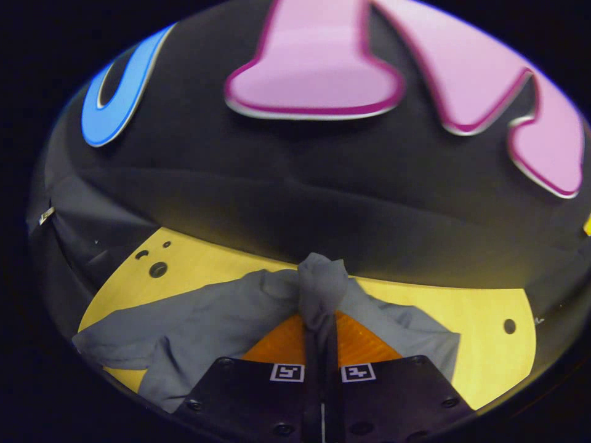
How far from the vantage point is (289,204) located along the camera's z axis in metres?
0.214

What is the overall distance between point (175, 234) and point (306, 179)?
0.461 meters

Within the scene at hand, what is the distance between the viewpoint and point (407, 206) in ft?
0.533

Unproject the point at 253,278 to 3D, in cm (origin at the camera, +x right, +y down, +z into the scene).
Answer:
(-7.9, 11.8, 34.5)

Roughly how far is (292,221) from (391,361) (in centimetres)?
20.0

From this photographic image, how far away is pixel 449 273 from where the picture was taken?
0.251 m

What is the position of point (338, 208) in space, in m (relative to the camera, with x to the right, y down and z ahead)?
(0.043, -0.015, 0.197)

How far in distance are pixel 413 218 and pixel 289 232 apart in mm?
159

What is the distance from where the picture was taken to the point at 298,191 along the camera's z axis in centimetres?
19.1

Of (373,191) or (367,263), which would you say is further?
(367,263)

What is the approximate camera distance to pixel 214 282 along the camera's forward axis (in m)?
0.354

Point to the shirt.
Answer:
(195, 326)

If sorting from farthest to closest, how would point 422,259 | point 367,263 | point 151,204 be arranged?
point 151,204 > point 367,263 > point 422,259

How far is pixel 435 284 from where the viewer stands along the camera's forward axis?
30.1cm

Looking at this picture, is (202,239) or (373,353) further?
(202,239)

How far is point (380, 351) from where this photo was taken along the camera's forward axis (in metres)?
0.077

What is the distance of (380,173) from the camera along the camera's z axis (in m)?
0.144

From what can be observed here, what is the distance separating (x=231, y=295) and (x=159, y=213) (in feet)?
0.919
